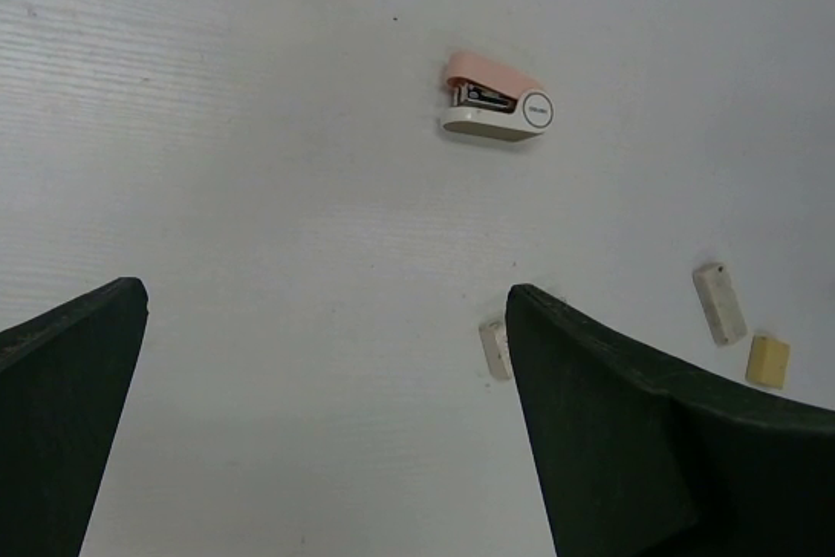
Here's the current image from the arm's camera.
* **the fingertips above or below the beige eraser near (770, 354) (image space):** Above.
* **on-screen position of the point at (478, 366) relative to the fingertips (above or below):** Below.
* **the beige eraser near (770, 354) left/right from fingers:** Right: 30.4 cm.
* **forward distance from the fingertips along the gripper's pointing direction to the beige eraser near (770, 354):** 11.3 cm.
